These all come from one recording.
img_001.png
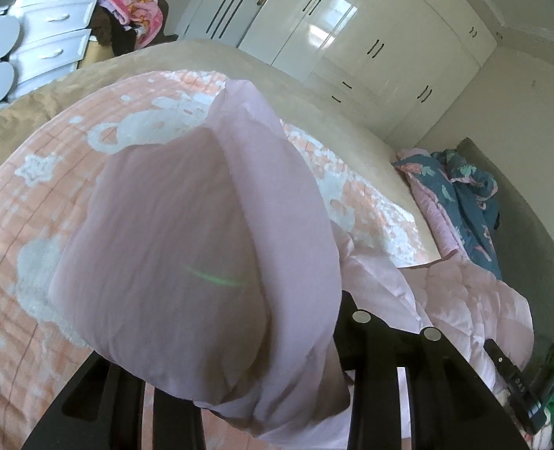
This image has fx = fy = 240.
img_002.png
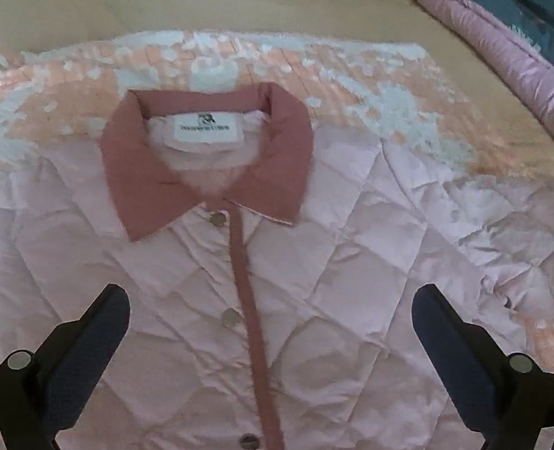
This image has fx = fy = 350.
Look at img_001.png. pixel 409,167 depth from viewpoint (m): 1.21
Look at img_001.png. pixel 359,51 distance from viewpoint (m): 1.90
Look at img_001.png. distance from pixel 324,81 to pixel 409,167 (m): 1.58
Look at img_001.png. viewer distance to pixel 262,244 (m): 0.07
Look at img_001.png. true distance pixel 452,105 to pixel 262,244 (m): 3.30
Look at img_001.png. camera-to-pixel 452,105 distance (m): 2.10
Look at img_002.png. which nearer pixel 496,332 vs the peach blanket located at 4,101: pixel 496,332
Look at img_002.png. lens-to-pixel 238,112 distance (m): 0.39
